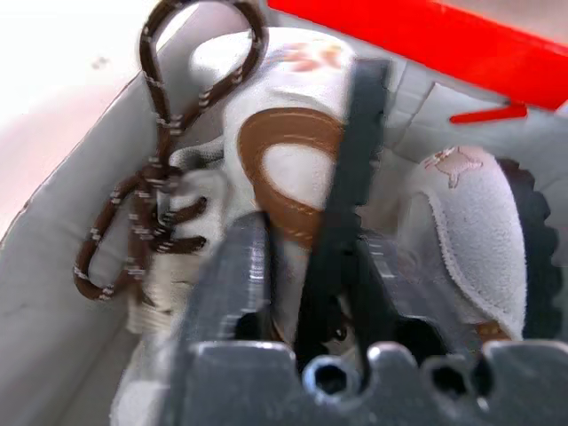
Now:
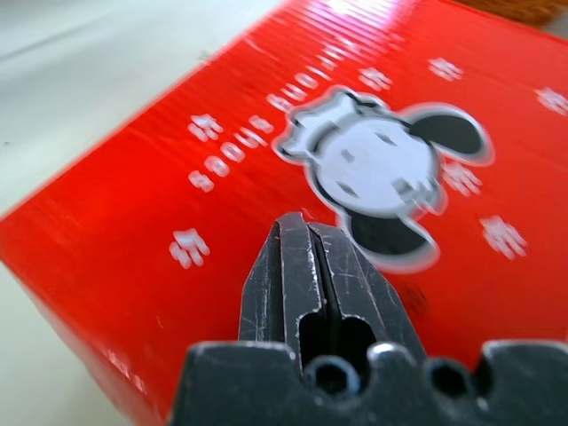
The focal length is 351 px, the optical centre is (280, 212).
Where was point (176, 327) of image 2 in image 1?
out of view
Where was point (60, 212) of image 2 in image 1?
out of view
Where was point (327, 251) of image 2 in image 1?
moved
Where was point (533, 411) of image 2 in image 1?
on the gripper
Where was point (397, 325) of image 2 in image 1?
on the gripper
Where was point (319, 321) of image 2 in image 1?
on the gripper
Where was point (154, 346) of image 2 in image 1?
out of view
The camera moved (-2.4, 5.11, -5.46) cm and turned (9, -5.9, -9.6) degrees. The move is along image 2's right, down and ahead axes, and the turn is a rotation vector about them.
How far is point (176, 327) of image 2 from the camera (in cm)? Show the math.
In image 1: out of view, so can't triangulate
Depth by eye ≈ 9.2 cm
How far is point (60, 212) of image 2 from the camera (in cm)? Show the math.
In image 1: out of view, so can't triangulate
Depth by eye ≈ 11.0 cm
